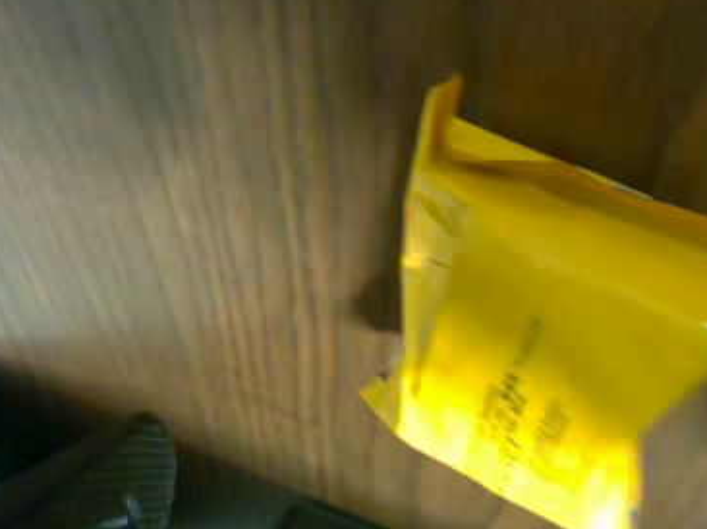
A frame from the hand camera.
In the photo, the yellow packet is found to the right of the gripper.
For pointing at the yellow packet, the required shift in the wrist image is up.
